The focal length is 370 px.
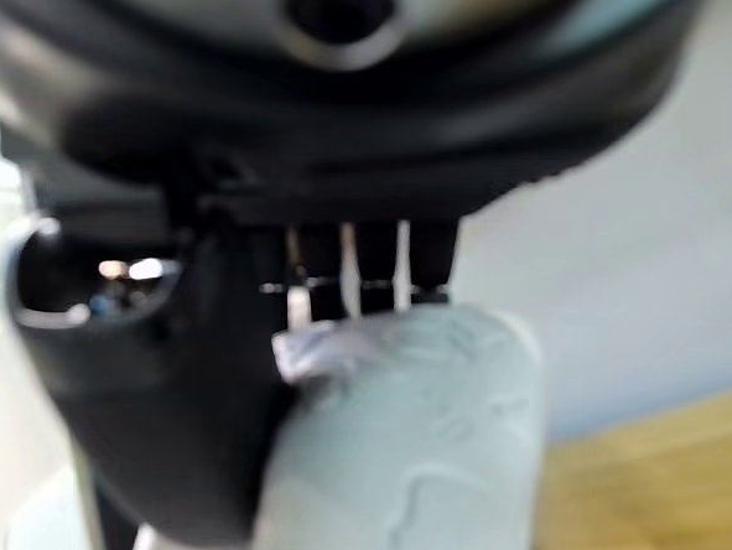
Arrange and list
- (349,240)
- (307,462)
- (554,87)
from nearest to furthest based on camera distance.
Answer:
(554,87) → (307,462) → (349,240)

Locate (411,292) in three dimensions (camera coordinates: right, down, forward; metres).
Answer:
(0.015, 0.006, 0.125)

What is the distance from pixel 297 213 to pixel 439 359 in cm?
4.3

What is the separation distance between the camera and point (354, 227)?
120mm

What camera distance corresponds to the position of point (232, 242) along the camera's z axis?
0.06m

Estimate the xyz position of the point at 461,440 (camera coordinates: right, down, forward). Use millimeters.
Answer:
(18, 31, 69)

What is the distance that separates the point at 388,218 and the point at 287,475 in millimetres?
50

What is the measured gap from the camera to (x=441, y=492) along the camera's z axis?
0.06m

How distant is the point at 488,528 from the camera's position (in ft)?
0.21

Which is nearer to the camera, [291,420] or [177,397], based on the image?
[177,397]

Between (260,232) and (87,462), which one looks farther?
(260,232)

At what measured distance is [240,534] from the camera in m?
0.07

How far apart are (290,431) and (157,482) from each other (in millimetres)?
23

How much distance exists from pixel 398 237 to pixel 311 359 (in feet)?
0.17

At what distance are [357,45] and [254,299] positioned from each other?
1.65 inches

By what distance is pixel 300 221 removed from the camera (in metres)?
0.07

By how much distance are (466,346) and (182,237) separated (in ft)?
0.20

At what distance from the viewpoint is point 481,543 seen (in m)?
0.06

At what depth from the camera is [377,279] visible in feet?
0.39

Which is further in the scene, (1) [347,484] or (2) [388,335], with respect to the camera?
(2) [388,335]

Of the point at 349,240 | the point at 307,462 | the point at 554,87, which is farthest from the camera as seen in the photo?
the point at 349,240

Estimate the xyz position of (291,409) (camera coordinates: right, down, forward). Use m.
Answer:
(-0.015, 0.028, 0.076)

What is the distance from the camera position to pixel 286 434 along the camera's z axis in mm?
73
